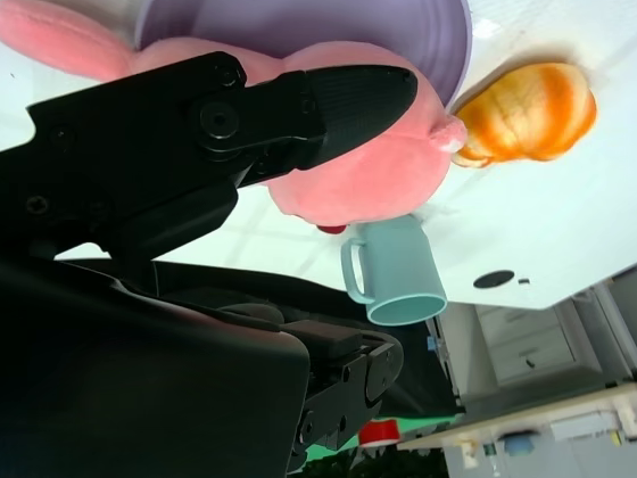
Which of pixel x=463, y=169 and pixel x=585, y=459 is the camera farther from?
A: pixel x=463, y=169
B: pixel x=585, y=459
B
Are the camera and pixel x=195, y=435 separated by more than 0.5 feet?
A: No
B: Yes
A
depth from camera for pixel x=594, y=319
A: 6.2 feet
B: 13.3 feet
A
